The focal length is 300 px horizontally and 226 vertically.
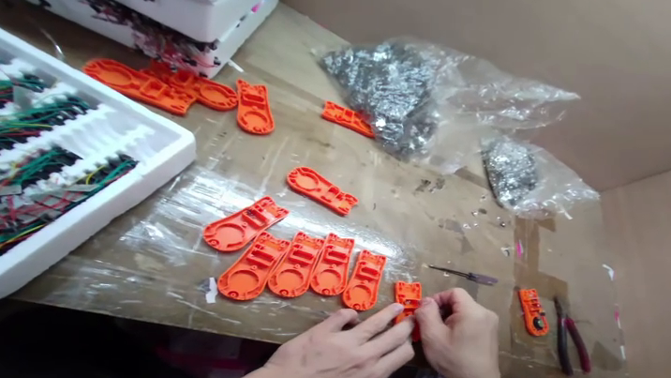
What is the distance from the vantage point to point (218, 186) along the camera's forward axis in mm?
326

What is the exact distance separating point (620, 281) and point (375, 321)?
60.4cm

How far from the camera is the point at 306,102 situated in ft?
1.479

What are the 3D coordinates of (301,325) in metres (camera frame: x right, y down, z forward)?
(-0.035, 0.177, 0.263)

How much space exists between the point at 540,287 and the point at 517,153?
31.6cm

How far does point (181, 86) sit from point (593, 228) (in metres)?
0.810

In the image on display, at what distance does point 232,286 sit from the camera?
0.850ft

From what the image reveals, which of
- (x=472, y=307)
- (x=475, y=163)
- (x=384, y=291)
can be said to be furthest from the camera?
(x=475, y=163)

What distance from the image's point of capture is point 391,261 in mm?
350

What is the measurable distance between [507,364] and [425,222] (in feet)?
0.937

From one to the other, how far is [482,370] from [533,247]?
0.354 m

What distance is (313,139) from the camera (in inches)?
16.42

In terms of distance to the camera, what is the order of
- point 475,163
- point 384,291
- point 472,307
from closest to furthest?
1. point 472,307
2. point 384,291
3. point 475,163

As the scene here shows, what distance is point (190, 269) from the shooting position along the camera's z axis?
0.262m

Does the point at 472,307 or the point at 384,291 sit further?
the point at 384,291

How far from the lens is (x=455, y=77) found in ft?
1.565

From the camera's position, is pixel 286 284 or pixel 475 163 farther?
pixel 475 163

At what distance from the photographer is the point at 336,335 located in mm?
238

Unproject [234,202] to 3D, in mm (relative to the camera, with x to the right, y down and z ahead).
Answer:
(-103, 21, 319)

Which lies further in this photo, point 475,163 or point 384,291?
point 475,163

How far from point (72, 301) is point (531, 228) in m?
0.629

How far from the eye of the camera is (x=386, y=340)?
0.810 ft

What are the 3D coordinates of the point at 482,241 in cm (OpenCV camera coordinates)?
(23.2, 10.6, 44.1)
